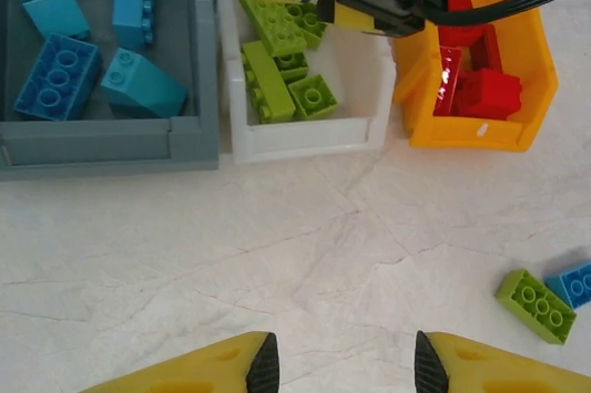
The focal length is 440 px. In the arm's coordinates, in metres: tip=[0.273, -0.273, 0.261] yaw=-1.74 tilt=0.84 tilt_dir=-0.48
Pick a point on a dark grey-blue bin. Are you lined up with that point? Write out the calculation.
Dark grey-blue bin: pixel (105, 140)
Where the gripper would land if it went straight down: (233, 345)
Offset right in the image ≈ -0.093 m
Offset up in the image ≈ 0.120 m
Image right, in the arm's axes = (cos(yaw), sin(yaw)) = (cos(-1.74), sin(-1.74)) = (-0.168, -0.986)
Image up, in the arm's axes = (-sin(yaw), cos(yaw)) = (0.986, -0.168)
Move = offset right · image right + offset up · image up = -0.093 · (-0.168, -0.986) + 0.120 · (0.986, -0.168) = (0.134, 0.072) m
New position = tip + move = (0.273, -0.273) + (0.134, 0.072) = (0.407, -0.201) m
Distance to move = √(0.134² + 0.072²) = 0.152 m
Lined up (within 0.02 m)? 0.152 ≥ 0.02, so no
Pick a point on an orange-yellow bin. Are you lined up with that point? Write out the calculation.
Orange-yellow bin: pixel (472, 128)
Where the gripper would land if it went straight down: (233, 345)
Offset right in the image ≈ 0.182 m
Offset up in the image ≈ 0.175 m
Image right, in the arm's axes = (cos(yaw), sin(yaw)) = (cos(-1.74), sin(-1.74)) = (-0.168, -0.986)
Image up, in the arm's axes = (-sin(yaw), cos(yaw)) = (0.986, -0.168)
Move = offset right · image right + offset up · image up = 0.182 · (-0.168, -0.986) + 0.175 · (0.986, -0.168) = (0.142, -0.209) m
New position = tip + move = (0.273, -0.273) + (0.142, -0.209) = (0.415, -0.482) m
Distance to move = √(0.142² + (-0.209)²) = 0.253 m
Lined up (within 0.02 m)? 0.253 ≥ 0.02, so no
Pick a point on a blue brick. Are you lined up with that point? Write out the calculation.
Blue brick: pixel (582, 281)
Where the gripper would land if it went straight down: (233, 345)
Offset right in the image ≈ 0.298 m
Offset up in the image ≈ 0.052 m
Image right, in the arm's axes = (cos(yaw), sin(yaw)) = (cos(-1.74), sin(-1.74)) = (-0.168, -0.986)
Image up, in the arm's axes = (-sin(yaw), cos(yaw)) = (0.986, -0.168)
Move = offset right · image right + offset up · image up = 0.298 · (-0.168, -0.986) + 0.052 · (0.986, -0.168) = (0.001, -0.303) m
New position = tip + move = (0.273, -0.273) + (0.001, -0.303) = (0.274, -0.576) m
Distance to move = √(0.001² + (-0.303)²) = 0.303 m
Lined up (within 0.02 m)? 0.303 ≥ 0.02, so no
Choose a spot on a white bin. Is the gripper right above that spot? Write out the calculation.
White bin: pixel (307, 140)
Where the gripper would land if it went straight down: (233, 345)
Offset right in the image ≈ 0.039 m
Offset up in the image ≈ 0.147 m
Image right, in the arm's axes = (cos(yaw), sin(yaw)) = (cos(-1.74), sin(-1.74)) = (-0.168, -0.986)
Image up, in the arm's axes = (-sin(yaw), cos(yaw)) = (0.986, -0.168)
Move = offset right · image right + offset up · image up = 0.039 · (-0.168, -0.986) + 0.147 · (0.986, -0.168) = (0.138, -0.063) m
New position = tip + move = (0.273, -0.273) + (0.138, -0.063) = (0.411, -0.336) m
Distance to move = √(0.138² + (-0.063)²) = 0.152 m
Lined up (within 0.02 m)? 0.152 ≥ 0.02, so no
